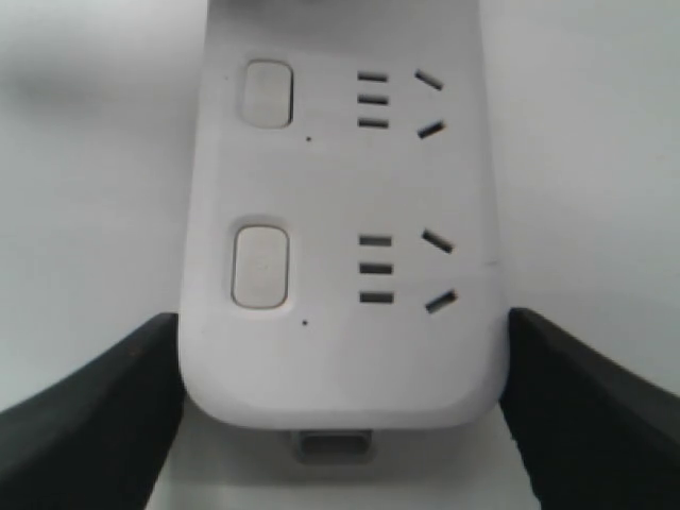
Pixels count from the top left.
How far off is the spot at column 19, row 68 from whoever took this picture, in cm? Around 14.5 cm.
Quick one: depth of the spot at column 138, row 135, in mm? I'd say 144 mm.
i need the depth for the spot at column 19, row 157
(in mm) I'd say 138 mm.
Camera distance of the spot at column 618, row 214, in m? Close to 0.158 m.
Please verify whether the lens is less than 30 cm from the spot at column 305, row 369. Yes.
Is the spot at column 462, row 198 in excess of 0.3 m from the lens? No.
